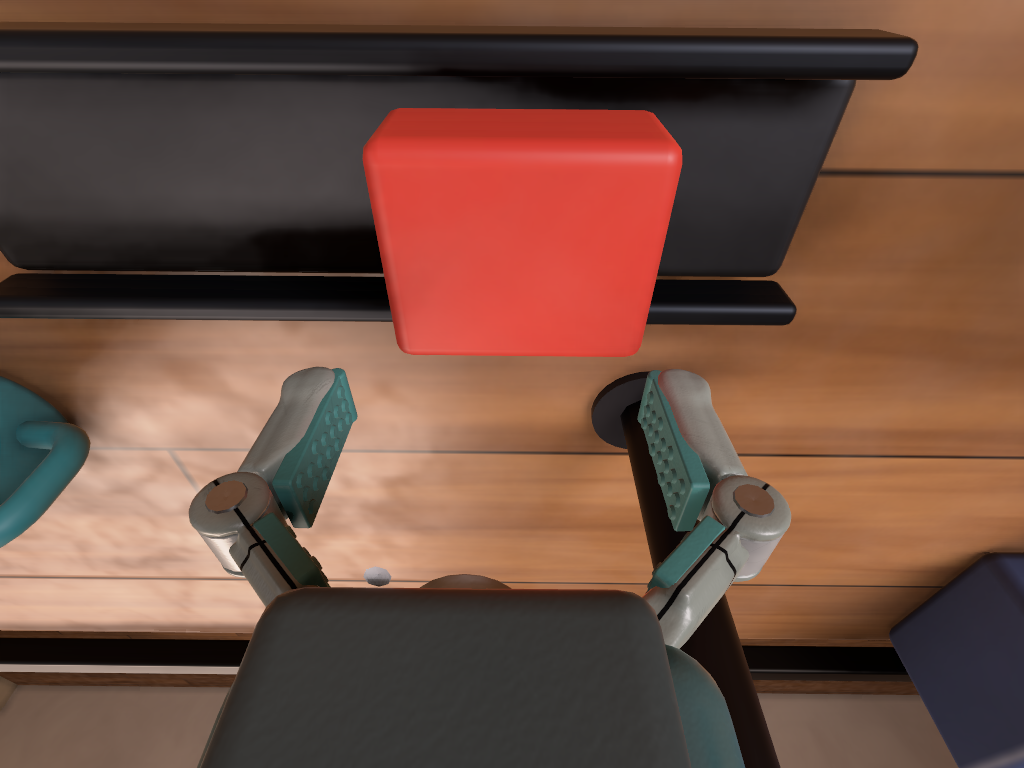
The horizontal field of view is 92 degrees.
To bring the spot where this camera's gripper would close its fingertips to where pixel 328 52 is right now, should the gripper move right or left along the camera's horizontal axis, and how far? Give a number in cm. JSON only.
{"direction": "left", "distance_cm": 3.5}

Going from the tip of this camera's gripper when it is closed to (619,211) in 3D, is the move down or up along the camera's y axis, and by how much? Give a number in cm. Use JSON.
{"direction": "up", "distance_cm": 3.5}

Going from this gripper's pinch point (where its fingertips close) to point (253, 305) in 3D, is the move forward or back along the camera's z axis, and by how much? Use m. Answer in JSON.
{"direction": "forward", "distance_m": 0.028}

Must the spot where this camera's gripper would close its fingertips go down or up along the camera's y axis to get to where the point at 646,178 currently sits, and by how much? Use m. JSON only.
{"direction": "up", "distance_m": 0.039}

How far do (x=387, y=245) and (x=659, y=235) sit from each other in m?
0.06

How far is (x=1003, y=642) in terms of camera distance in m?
0.28

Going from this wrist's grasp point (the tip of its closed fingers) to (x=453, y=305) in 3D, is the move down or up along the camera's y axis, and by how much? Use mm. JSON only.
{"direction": "up", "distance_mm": 19}

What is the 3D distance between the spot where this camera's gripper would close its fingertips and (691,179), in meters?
0.08

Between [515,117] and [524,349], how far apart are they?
49 millimetres

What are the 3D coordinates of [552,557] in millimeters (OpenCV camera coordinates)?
(25, 106, 300)

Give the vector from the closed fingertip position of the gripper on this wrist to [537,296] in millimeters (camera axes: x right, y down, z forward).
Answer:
(9, -21, -13)

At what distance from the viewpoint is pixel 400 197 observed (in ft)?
0.31

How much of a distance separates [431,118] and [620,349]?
0.06 metres

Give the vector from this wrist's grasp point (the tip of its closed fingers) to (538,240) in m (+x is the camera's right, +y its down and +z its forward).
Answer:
(0.009, -0.030, -0.021)

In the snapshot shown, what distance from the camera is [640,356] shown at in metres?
0.20

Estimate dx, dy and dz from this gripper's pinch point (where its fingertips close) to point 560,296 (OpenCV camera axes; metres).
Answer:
(0.014, -0.021, -0.013)

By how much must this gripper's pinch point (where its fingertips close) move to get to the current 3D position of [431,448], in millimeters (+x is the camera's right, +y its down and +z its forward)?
(-35, 29, 113)

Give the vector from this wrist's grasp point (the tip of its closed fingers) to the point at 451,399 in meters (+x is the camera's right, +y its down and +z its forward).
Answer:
(-0.022, 0.005, 0.092)

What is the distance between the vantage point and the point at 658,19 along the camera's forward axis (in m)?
0.12

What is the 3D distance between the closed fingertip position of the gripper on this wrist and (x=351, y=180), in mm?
74
